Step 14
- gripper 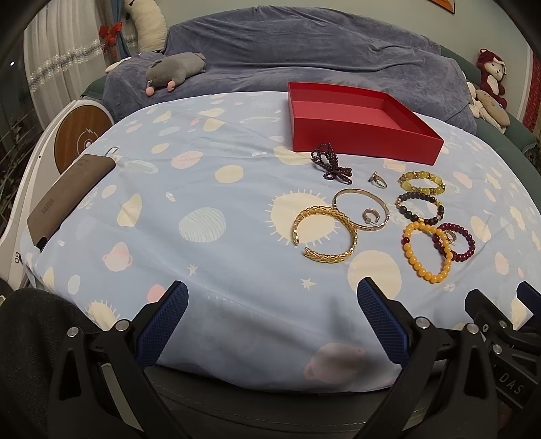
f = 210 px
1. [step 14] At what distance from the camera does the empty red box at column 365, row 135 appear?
240 millimeters
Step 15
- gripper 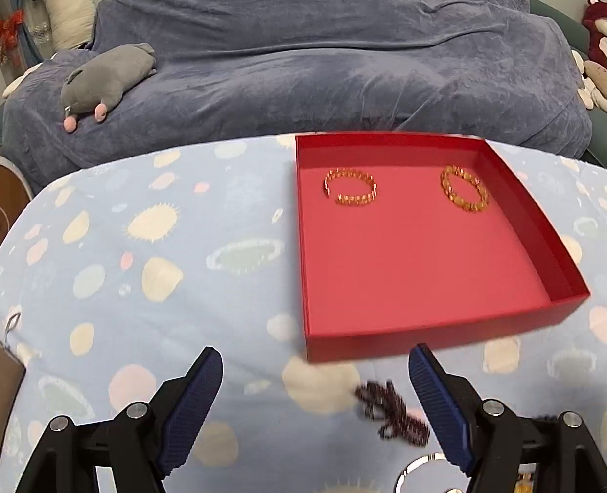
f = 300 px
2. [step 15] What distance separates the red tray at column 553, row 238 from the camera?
213 millimeters
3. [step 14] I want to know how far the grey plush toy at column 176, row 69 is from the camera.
806 millimeters
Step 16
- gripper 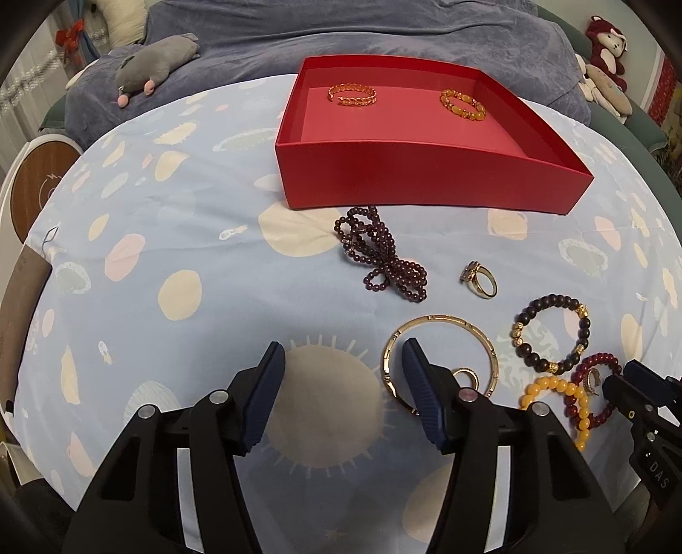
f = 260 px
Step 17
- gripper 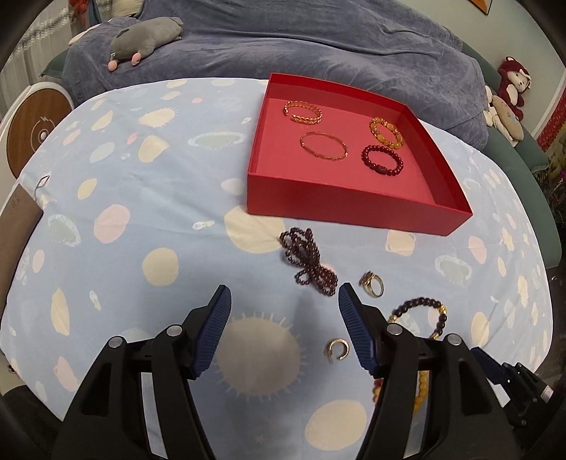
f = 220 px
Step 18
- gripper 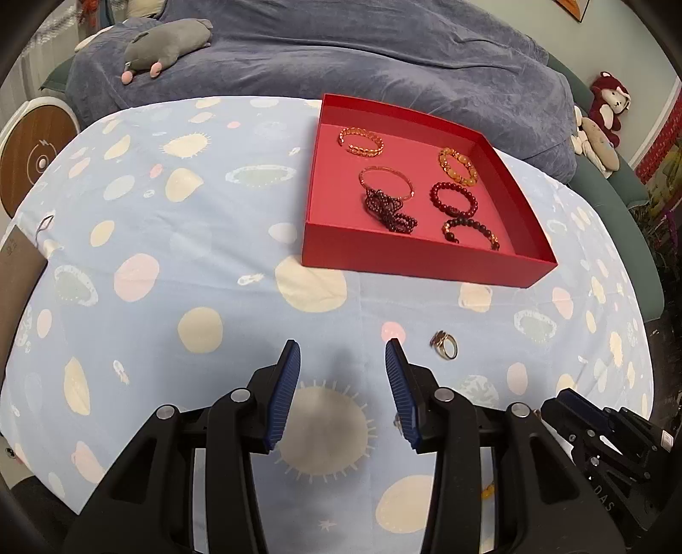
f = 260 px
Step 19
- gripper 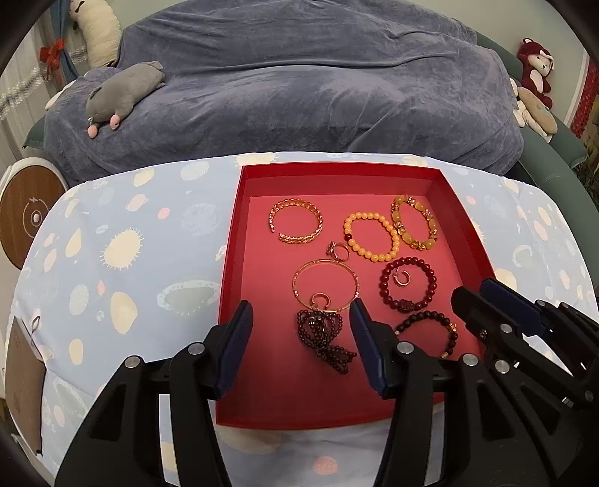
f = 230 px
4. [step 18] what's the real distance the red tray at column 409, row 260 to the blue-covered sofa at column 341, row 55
907 millimeters
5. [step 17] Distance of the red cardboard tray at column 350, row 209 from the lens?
181 millimeters
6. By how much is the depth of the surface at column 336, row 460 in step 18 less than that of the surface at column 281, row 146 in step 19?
572 millimeters
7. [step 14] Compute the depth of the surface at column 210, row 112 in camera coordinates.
400 millimeters
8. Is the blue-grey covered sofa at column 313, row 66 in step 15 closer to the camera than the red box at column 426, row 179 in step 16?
No
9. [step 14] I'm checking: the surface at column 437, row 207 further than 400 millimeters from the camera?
No
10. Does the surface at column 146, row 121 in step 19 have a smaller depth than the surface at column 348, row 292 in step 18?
No
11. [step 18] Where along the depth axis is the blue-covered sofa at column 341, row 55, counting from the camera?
680 millimeters
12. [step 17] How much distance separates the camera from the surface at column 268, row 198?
173 millimeters
